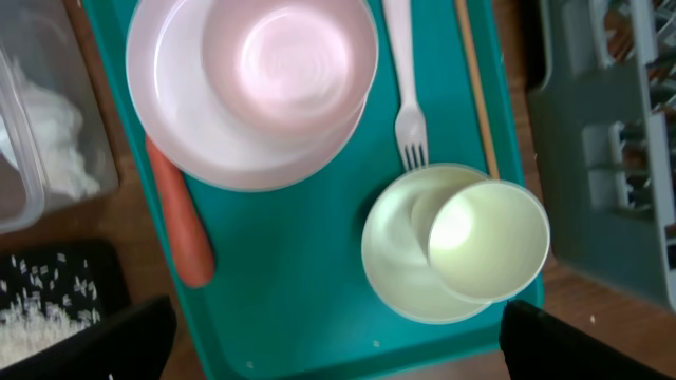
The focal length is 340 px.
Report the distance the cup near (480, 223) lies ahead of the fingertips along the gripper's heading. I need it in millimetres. It's 169 millimetres.
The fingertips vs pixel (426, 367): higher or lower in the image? The fingertips are higher in the image.
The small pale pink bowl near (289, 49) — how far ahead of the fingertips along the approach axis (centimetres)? I'd say 22.1 centimetres.
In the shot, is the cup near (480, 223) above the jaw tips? Yes.
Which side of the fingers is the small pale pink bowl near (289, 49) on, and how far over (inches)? 1.5 inches to the left.
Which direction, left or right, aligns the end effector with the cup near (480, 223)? Looks like right.
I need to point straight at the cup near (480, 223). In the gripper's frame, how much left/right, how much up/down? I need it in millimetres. It's 116 millimetres to the right and 75 millimetres down.
